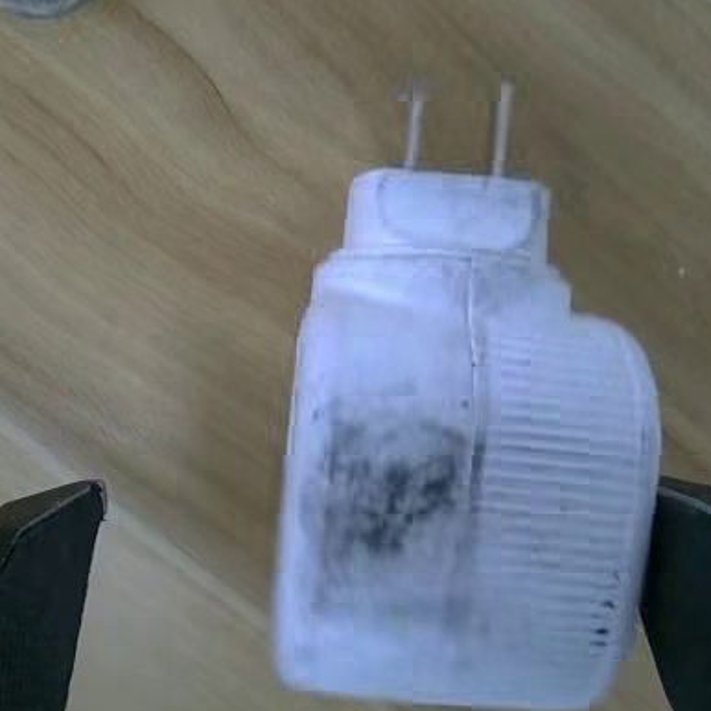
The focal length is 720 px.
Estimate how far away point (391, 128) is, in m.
0.128
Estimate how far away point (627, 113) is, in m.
0.126
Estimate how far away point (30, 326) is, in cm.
13.6
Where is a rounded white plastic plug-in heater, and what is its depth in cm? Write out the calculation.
Location: (450, 518)
Edges: (294, 380), (658, 409)
Span in pixels = √((658 − 294)² + (409 − 380)²) = 365 px
True span ≈ 4.6 cm
Distance from the camera = focal length × true span ÷ span in pixels = 720 × 4.6 ÷ 365 = 9.1 cm
